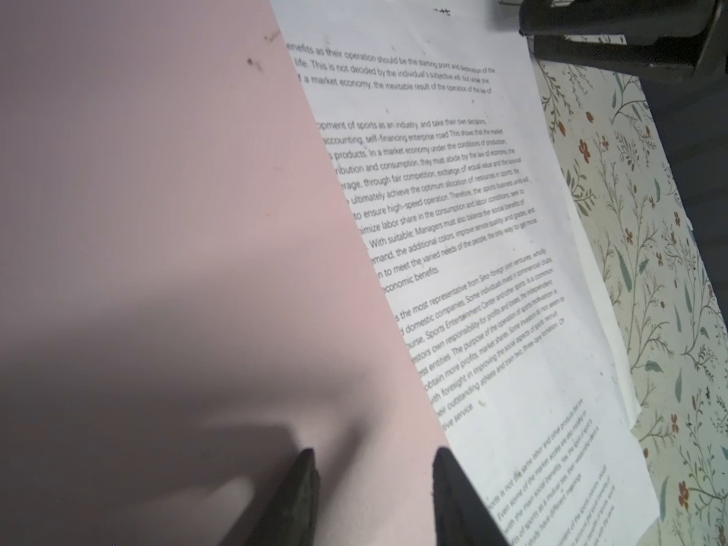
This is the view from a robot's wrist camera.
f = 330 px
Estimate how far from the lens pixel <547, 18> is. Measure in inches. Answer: 6.5
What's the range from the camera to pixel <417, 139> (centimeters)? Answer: 14.9
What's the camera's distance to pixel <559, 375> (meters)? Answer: 0.174
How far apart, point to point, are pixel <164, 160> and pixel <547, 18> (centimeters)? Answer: 18.7
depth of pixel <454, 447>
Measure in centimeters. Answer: 12.8
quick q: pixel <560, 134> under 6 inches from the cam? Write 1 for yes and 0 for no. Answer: 0
